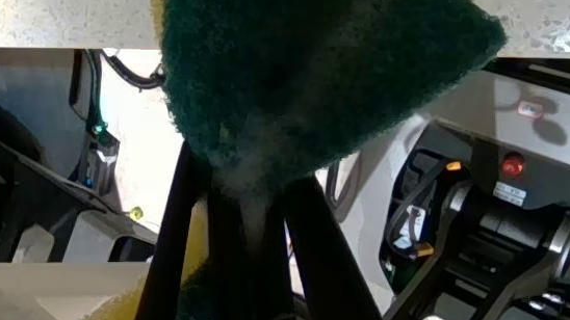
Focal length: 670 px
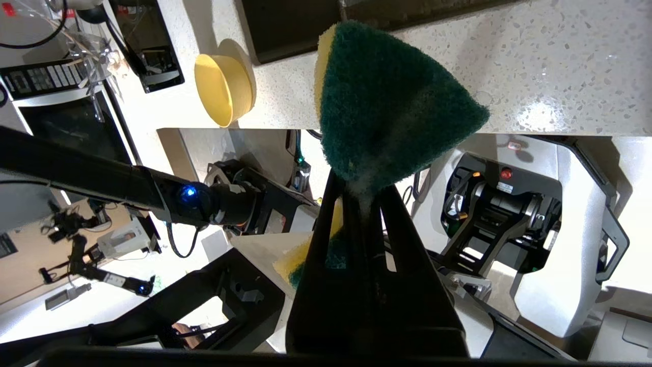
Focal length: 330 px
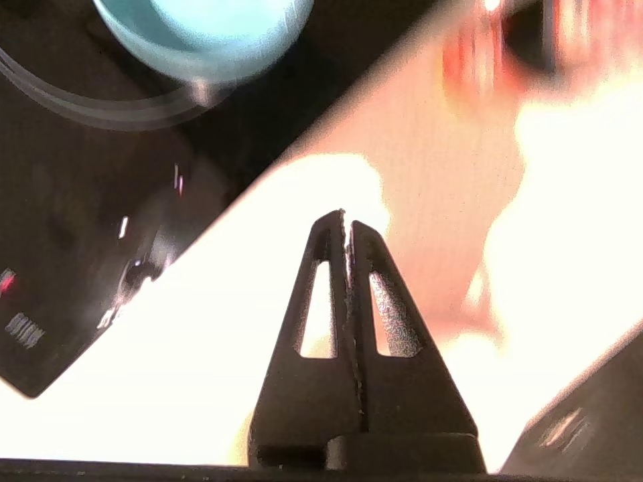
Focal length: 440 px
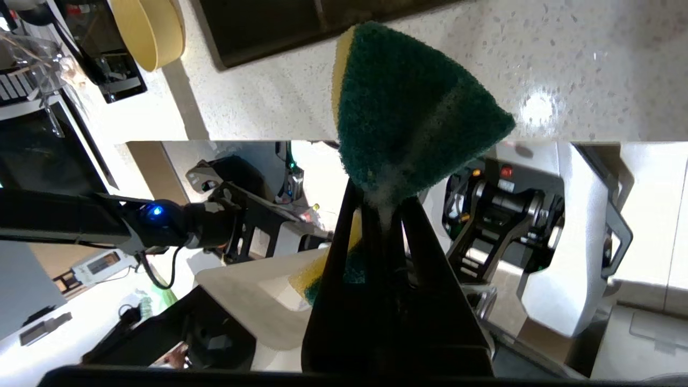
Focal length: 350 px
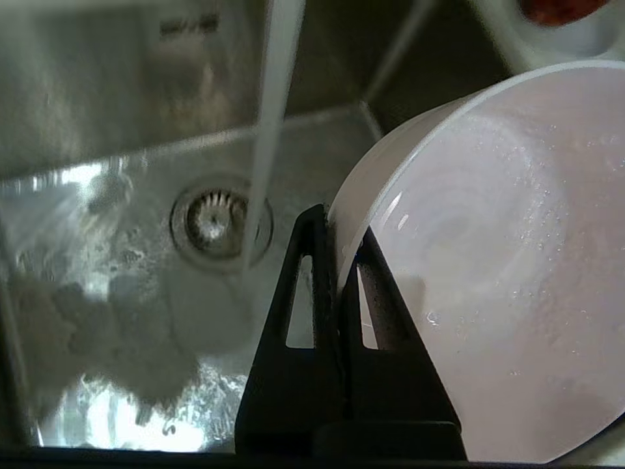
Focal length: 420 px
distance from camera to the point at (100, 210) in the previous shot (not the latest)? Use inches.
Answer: 18.4
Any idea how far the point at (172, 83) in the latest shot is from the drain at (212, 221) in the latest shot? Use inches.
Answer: 6.1
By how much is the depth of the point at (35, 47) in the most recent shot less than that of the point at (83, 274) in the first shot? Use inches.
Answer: 4.1
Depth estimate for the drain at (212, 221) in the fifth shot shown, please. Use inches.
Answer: 19.0
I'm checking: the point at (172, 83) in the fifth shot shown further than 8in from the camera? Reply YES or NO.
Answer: YES.
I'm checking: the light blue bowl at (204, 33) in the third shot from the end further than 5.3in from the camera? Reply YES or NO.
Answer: YES.
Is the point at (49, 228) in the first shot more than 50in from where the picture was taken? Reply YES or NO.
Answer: NO.
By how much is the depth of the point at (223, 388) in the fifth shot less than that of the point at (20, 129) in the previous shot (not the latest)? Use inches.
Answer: 24.1
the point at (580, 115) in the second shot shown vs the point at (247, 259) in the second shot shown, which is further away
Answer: point at (247, 259) in the second shot shown
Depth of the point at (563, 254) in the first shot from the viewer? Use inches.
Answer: 40.7
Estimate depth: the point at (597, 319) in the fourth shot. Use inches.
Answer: 41.9
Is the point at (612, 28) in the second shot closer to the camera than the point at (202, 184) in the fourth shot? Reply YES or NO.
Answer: YES.
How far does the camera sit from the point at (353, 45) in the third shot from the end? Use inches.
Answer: 11.6
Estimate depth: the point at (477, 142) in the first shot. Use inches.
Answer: 39.3
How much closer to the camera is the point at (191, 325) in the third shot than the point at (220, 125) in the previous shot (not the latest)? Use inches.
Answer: 9.0
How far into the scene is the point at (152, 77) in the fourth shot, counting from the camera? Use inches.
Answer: 24.7
